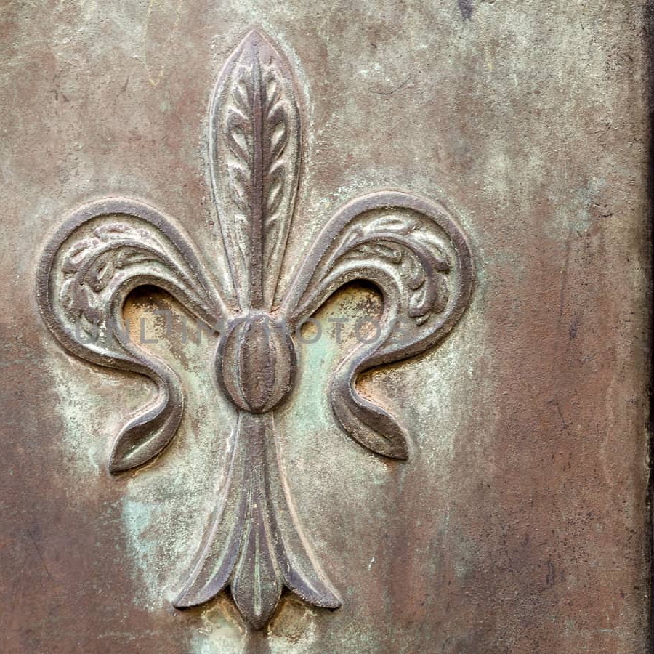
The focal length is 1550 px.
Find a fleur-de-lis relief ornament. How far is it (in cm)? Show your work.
Location: (256, 320)
Edge pixels: (247, 623), (266, 41)
Size in pixels = √((266 − 247)² + (623 − 41)²) = 582 px
Real size ≈ 24.4 cm
Depth = focal length × real size ÷ size in pixels = 1550 × 24.4 ÷ 582 = 65.0 cm
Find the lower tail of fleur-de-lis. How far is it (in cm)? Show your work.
Location: (256, 534)
Edge pixels: (251, 413), (259, 627)
Size in pixels = √((259 − 251)² + (627 − 413)²) = 214 px
Real size ≈ 9.0 cm
Depth = focal length × real size ÷ size in pixels = 1550 × 9.0 ÷ 214 = 65.2 cm
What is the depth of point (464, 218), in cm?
66.0
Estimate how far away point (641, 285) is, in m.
0.665
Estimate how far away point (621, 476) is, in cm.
66.6
